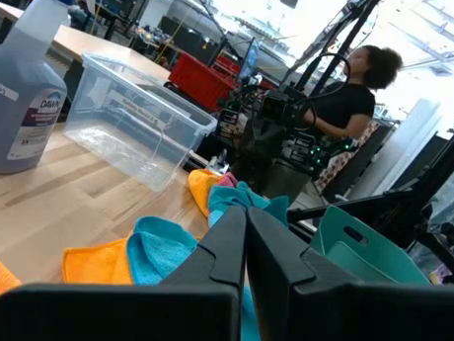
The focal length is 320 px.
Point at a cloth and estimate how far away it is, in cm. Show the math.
Position in the image: (96, 264)
Edges: (63, 261), (127, 261)
Apparent span = 127 - 63 = 64 px
Actual span ≈ 7.0 cm
Depth = focal length · actual span / apparent span = 320 · 7.0 / 64 = 35.0 cm
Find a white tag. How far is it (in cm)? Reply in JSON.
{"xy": [4, 90], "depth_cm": 35.4}
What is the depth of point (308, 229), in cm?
78.6
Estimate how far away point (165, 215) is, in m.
0.525
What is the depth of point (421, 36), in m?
4.380
